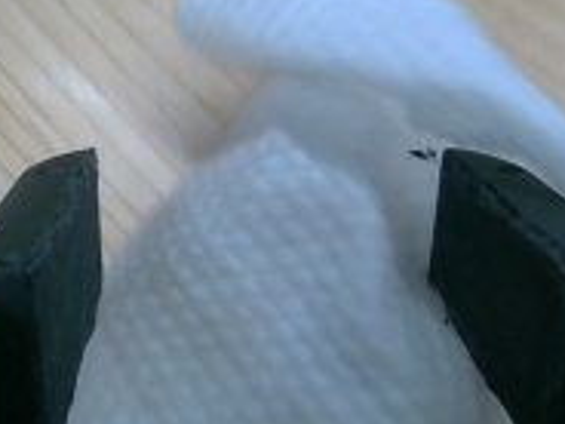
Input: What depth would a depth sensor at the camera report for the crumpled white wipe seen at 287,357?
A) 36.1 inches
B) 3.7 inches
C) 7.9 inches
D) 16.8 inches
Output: B) 3.7 inches
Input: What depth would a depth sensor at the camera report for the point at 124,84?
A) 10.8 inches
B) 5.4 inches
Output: B) 5.4 inches
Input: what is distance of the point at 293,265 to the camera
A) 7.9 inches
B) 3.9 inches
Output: B) 3.9 inches
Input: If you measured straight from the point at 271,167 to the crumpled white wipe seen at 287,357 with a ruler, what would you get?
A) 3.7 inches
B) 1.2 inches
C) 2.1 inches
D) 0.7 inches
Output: B) 1.2 inches
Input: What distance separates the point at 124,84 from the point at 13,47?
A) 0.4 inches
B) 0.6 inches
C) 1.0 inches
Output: C) 1.0 inches
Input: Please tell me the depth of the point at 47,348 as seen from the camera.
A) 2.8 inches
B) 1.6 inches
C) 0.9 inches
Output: A) 2.8 inches
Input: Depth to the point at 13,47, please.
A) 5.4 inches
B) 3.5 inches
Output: A) 5.4 inches
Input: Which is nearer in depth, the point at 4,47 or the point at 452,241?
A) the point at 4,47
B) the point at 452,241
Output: B) the point at 452,241
